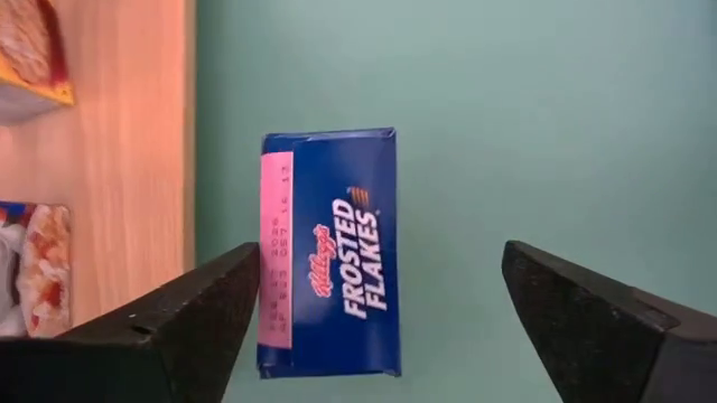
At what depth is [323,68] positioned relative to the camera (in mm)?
238

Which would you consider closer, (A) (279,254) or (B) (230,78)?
(A) (279,254)

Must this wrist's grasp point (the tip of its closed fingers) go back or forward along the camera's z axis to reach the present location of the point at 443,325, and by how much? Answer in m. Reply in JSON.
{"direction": "forward", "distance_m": 0.110}

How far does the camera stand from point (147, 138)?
0.653 feet

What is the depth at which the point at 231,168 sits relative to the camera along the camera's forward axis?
9.40 inches

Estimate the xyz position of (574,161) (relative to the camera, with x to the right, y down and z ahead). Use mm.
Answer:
(131, -24, 218)

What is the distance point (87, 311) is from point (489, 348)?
0.227 meters

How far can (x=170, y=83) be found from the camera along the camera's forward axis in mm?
200

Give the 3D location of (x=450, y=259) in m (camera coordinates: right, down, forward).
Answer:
(0.057, 0.035, 0.222)

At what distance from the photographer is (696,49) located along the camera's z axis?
0.216 meters

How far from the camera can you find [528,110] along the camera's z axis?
8.78 inches

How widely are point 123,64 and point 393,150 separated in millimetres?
185

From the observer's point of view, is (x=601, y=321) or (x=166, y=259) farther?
(x=166, y=259)

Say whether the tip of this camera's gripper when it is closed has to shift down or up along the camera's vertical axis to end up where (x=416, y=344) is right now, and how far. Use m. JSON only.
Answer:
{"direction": "down", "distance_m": 0.068}

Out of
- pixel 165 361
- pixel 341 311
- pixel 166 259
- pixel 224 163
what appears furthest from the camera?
pixel 224 163

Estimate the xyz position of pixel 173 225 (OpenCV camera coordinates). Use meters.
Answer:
(-0.099, 0.013, 0.194)

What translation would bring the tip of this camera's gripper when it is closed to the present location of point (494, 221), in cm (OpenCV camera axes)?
(7.3, -0.7, 11.2)

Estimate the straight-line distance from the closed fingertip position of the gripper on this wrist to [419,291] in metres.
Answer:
0.122

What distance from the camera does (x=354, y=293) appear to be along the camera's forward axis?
0.100 meters

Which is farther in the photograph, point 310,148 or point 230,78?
point 230,78

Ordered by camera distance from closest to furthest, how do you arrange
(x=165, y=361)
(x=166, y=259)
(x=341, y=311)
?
(x=165, y=361)
(x=341, y=311)
(x=166, y=259)

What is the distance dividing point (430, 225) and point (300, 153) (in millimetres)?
138

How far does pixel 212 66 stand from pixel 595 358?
25.9 cm

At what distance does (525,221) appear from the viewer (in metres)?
0.219

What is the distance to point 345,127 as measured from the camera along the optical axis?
0.234 metres

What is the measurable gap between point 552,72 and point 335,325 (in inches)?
8.29

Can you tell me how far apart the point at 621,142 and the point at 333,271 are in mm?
209
